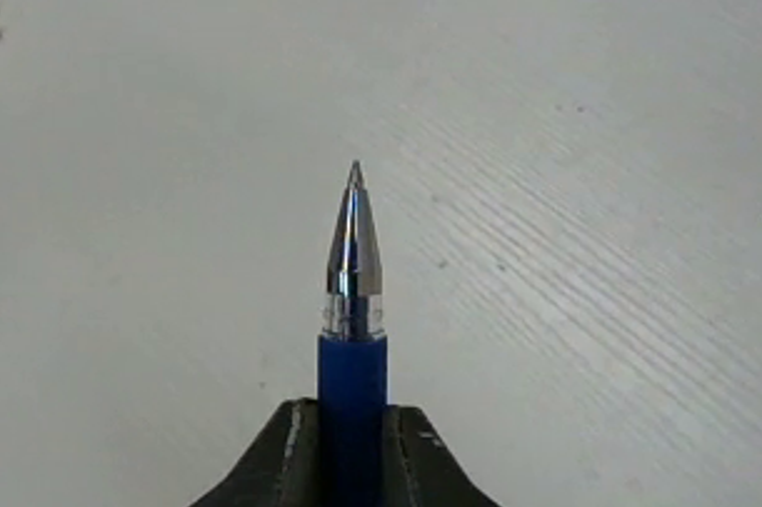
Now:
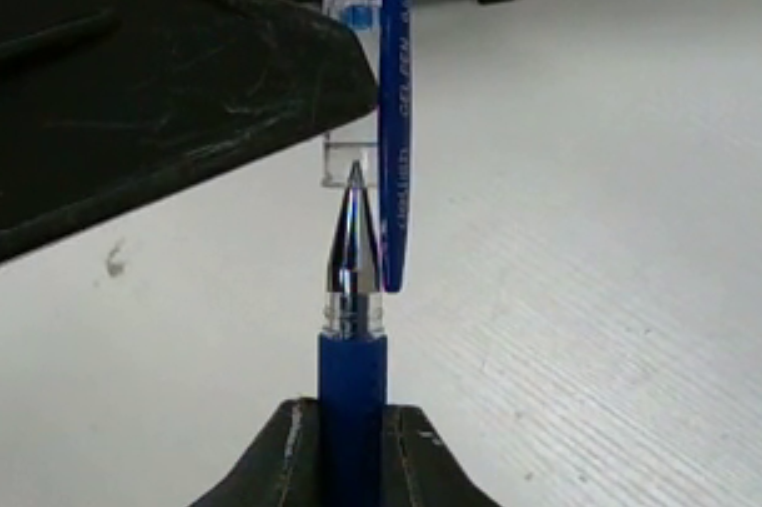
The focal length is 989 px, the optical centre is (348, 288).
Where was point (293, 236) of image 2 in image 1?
[194, 1]
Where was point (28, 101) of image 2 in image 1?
moved
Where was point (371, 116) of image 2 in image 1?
moved
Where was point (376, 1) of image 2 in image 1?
moved
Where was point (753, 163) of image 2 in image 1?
out of view
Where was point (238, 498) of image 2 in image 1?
on the gripper
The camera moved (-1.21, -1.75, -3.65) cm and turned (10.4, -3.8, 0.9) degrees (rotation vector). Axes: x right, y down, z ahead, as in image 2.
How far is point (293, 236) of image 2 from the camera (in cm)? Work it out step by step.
Same point in image 1: (194, 1)
Lens distortion: small
With the camera's turn undone = (194, 1) rotated by (-10.4, 3.8, -0.9) degrees = (262, 191)
Shift in y = 191 - 236 = -45 px
Pixels from centre = 191 - 288 = -97 px
Depth = (focal length × move down - pixels from centre × move ahead) / shift = (989 × (-1.75) - (-97) × (-3.65)) / (-45) = (-1730.75 - 354.05) / (-45) = -2084.8 / (-45) = 46.3 cm
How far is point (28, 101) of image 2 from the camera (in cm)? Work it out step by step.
Same point in image 1: it moved, so can't triangulate
Estimated depth ≈ 12.3 cm
